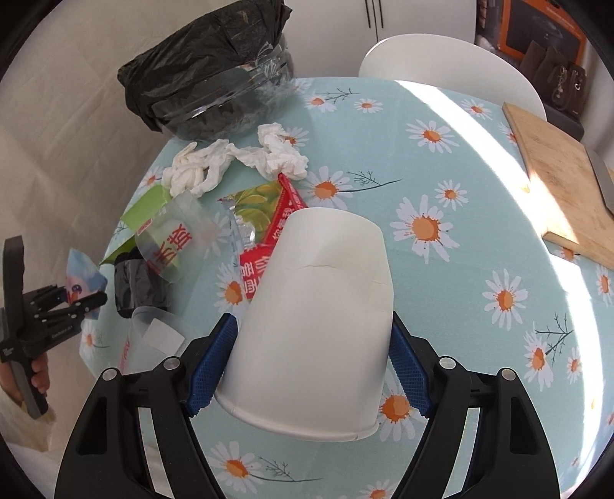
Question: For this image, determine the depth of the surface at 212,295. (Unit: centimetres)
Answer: 21.5

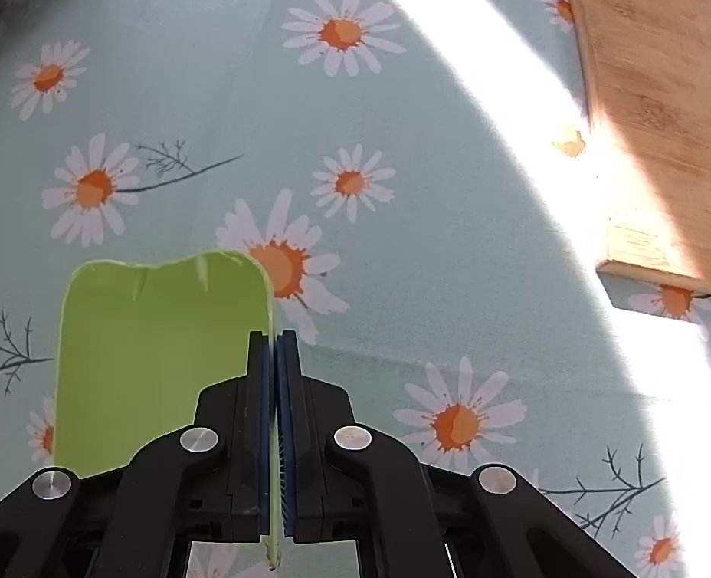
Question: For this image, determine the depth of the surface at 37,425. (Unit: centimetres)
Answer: 18.3

